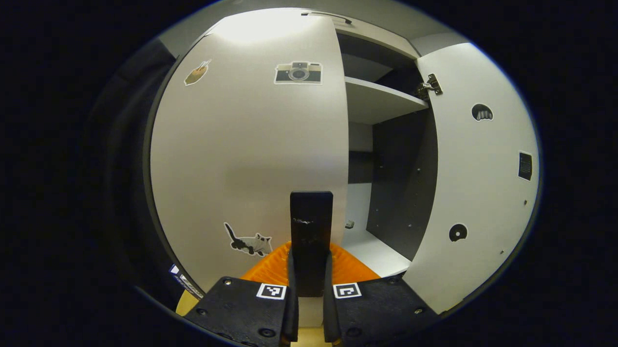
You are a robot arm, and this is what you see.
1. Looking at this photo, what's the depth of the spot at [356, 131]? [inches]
19 in from the camera.
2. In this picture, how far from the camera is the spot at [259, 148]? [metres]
The depth is 0.14 m.
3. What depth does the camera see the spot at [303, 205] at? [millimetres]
Its depth is about 108 mm.
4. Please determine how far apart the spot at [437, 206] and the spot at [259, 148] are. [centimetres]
~33 cm
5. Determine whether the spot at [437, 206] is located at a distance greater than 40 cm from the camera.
No.
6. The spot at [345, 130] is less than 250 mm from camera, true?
Yes.
